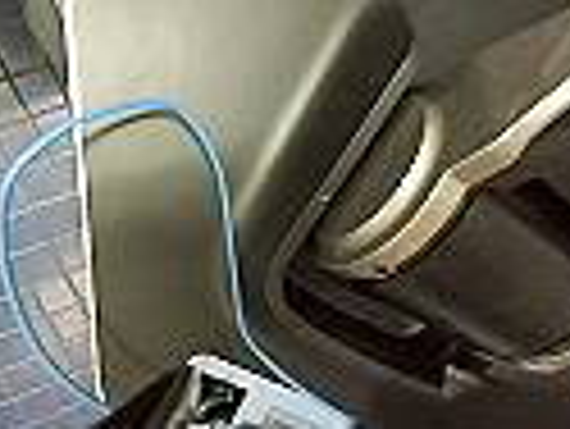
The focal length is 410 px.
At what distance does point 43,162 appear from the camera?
518 mm

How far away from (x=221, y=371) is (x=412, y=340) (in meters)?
0.19

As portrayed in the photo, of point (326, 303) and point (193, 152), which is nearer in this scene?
point (193, 152)

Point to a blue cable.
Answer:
[225, 207]

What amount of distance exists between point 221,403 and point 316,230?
0.463ft

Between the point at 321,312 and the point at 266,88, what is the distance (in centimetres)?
16.8

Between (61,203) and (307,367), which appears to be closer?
(307,367)

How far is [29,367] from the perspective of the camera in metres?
0.59

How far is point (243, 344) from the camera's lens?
0.28m

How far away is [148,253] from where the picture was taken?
0.25 m

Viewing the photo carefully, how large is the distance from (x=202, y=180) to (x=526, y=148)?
0.558 feet

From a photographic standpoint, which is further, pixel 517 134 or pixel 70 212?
pixel 70 212

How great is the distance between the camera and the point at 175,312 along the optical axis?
0.866 feet

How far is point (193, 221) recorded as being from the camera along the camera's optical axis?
0.26 m

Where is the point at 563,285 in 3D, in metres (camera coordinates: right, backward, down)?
(0.156, -0.241, 0.040)

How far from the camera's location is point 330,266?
24.0 centimetres

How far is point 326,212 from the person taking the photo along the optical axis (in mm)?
255

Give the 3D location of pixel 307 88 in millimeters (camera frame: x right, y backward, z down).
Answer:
(14, -265, -80)
